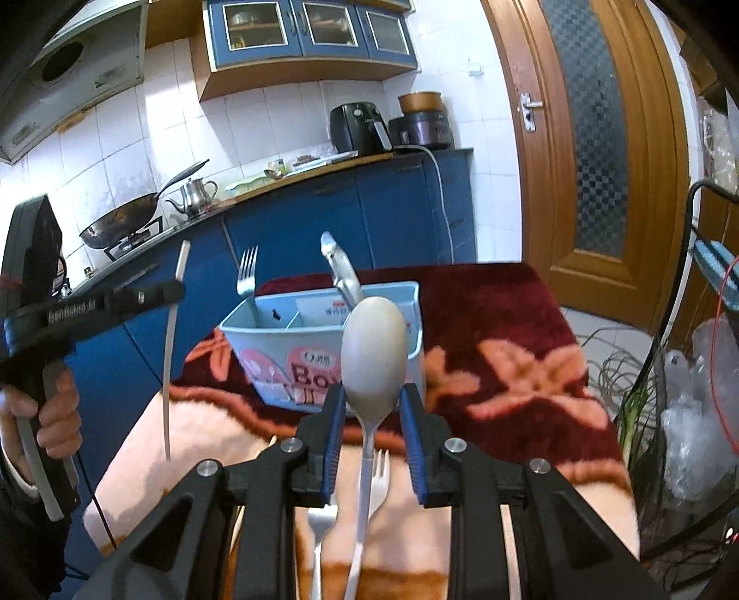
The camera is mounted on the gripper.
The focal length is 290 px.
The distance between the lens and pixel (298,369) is 25 cm.
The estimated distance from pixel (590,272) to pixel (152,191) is 195 cm.
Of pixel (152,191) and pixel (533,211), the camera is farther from pixel (533,211).
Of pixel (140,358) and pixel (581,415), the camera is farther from pixel (140,358).
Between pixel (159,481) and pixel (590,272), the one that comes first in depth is pixel (159,481).
